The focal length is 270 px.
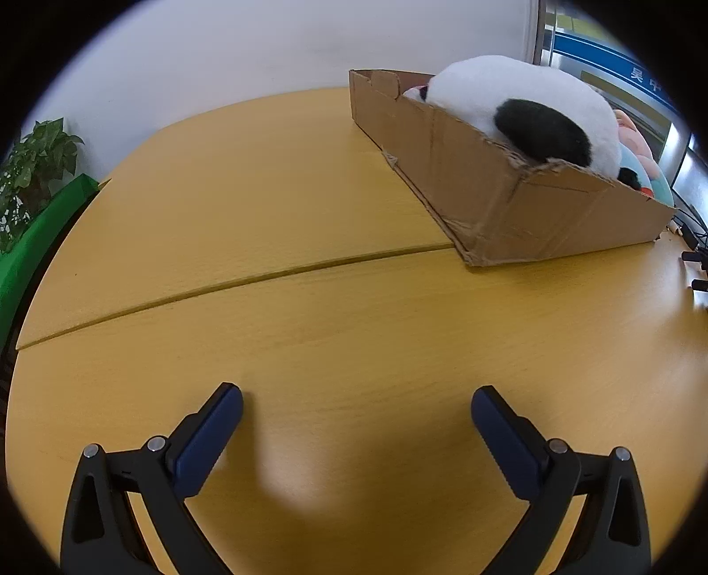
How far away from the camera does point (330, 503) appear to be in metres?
0.086

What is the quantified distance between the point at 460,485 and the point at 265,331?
0.117 m

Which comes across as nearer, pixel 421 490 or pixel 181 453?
pixel 181 453

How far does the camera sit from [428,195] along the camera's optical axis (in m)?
0.185

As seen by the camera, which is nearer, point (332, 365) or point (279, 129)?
point (332, 365)

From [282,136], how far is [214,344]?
12.72 inches

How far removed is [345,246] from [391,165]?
0.414ft

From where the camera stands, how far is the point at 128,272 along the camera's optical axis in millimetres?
166

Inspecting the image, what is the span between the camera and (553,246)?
0.488 ft

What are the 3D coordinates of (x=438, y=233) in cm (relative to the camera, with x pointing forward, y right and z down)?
(17.7, 5.8, -5.0)

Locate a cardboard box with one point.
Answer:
(522,199)

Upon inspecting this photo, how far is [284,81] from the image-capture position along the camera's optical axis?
1.833 feet

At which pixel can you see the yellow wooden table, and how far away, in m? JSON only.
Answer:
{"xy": [309, 319], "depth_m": 0.136}

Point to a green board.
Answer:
(40,238)

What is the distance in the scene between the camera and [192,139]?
36.9 cm

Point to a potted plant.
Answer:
(35,172)

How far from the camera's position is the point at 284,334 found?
131 mm

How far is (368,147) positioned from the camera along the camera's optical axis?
0.275 m

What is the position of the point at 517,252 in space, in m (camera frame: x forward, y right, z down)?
(0.146, 0.103, -0.034)

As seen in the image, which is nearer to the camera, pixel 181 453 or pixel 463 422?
pixel 181 453

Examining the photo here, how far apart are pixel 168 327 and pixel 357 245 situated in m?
0.131
